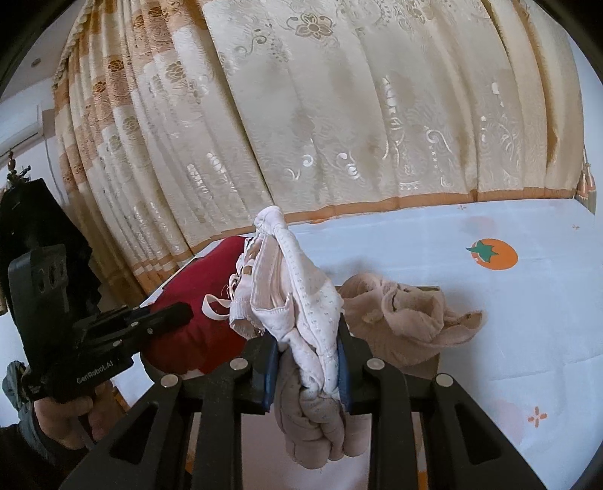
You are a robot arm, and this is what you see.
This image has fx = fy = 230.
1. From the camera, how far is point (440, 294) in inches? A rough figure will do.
about 7 inches
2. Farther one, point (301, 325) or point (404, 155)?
point (404, 155)
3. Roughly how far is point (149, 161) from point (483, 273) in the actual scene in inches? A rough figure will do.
about 39 inches
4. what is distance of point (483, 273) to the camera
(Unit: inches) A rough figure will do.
about 10 inches
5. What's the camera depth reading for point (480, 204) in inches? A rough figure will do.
about 15 inches
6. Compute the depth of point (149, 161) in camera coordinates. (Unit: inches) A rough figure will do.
about 26 inches
